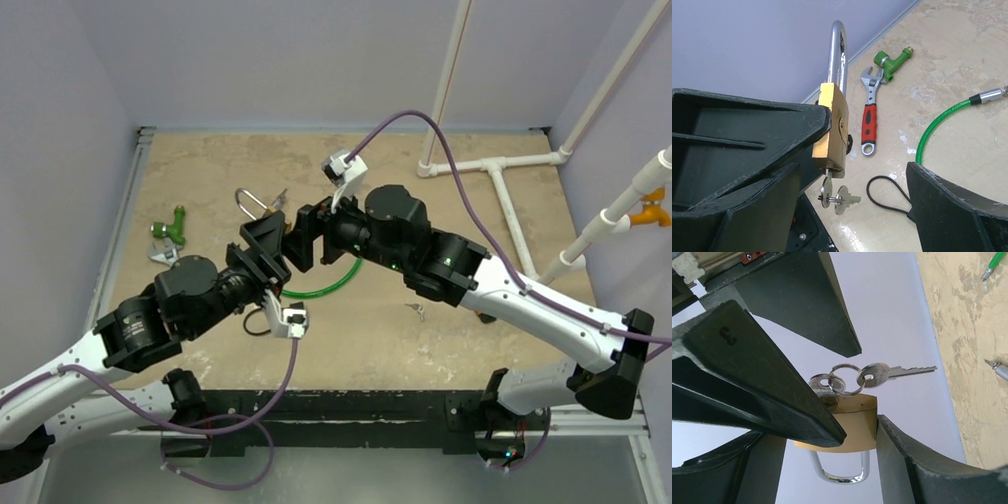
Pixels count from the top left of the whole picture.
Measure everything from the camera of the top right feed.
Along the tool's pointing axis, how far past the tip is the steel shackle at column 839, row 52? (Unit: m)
Close to 0.055 m.
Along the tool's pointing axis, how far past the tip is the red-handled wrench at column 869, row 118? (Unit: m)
Close to 0.313 m.
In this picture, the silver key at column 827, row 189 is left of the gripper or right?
Hmm, left.
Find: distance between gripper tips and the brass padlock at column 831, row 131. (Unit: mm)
The gap is 38 mm.
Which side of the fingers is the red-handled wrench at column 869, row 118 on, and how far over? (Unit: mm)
Approximately 37 mm to the right.
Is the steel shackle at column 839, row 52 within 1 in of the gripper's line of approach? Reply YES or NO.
NO
